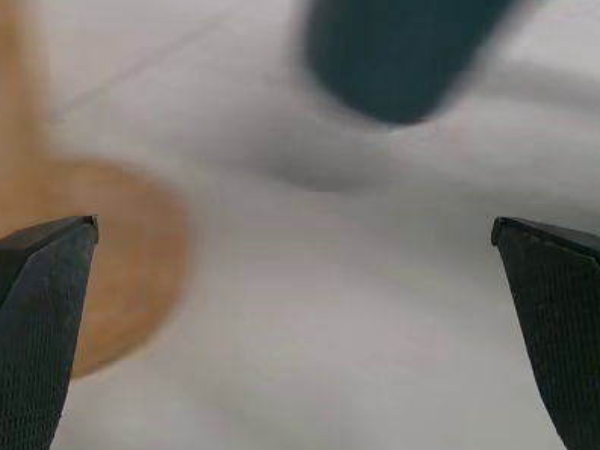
Looking through the camera, the point at <200, 245> is about 10.2 inches away.
In camera coordinates, the point at <578, 328> has a depth of 3.3 inches.
The point at <543, 272> is at a depth of 3.6 inches.
The scene depth at the point at <544, 307> is 3.6 inches.
Weighing the point at <95, 114> against the point at <132, 56> for camera distance, the nearer is the point at <95, 114>.
Looking through the camera, the point at <573, 429> is about 3.3 inches away.
